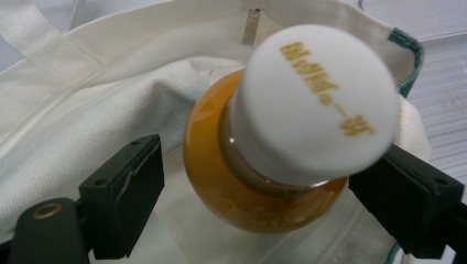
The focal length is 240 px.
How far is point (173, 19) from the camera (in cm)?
14.1
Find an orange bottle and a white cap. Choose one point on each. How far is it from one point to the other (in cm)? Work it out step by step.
Orange bottle: at (292, 123), depth ≈ 4.1 cm
White cap: at (313, 110), depth ≈ 4.1 cm
Gap in the image plane ≈ 0.4 cm
Depth gap = 4.1 - 4.1 = 0.0 cm
Straight-line distance = sqrt(gap in the image plane^2 + depth gap^2) = sqrt(0.4^2 + 0.0^2) = 0.4 cm
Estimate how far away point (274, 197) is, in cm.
7.4
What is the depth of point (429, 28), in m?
0.254
